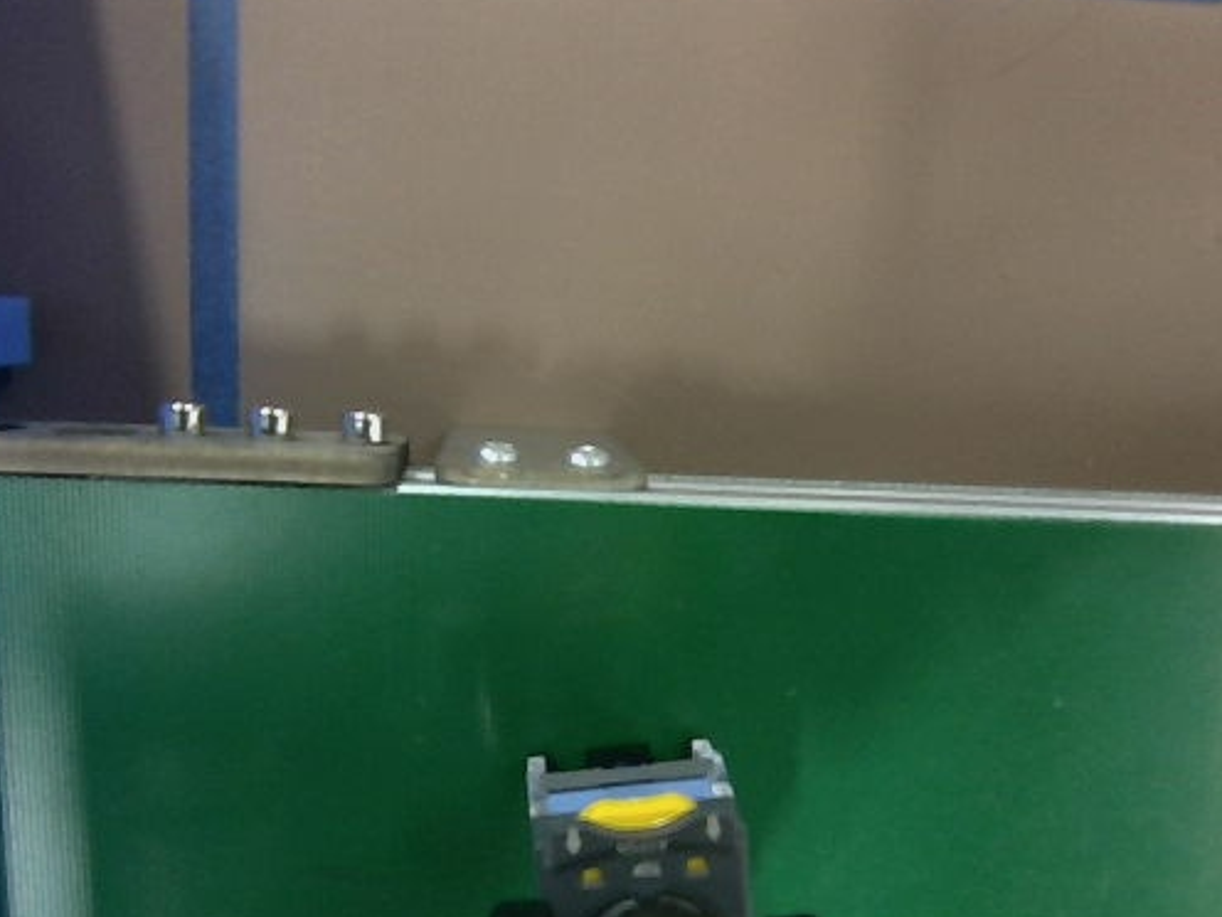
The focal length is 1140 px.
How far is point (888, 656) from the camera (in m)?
0.189
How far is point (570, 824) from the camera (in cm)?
16.5
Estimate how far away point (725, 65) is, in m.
0.232
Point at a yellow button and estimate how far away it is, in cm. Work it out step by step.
Location: (627, 814)
Edge pixels: (582, 819), (695, 809)
Apparent size = sqrt((695 - 582)**2 + (819 - 809)**2) = 113 px
Real size ~ 1.6 cm
Depth = focal length * real size / apparent size = 1140 * 1.6 / 113 = 16.1 cm
